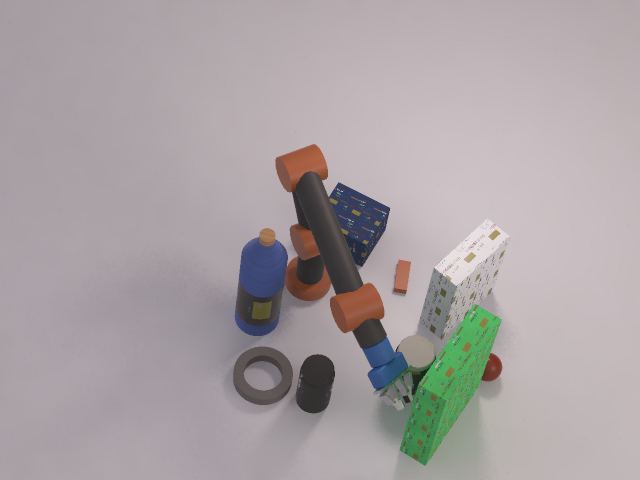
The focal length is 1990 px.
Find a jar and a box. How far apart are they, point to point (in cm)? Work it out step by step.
Jar: at (315, 383), depth ≈ 373.6 cm
Box: at (464, 278), depth ≈ 378.3 cm
Gap in the image plane ≈ 34.4 cm
Depth gap = 378.3 - 373.6 = 4.7 cm
Distance = √(gap in the image plane² + depth gap²) = √(34.4² + 4.7²) = 34.7 cm
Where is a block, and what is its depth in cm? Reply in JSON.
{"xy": [402, 276], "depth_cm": 400.3}
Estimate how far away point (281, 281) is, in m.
3.772
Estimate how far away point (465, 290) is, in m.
3.842
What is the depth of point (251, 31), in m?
4.306
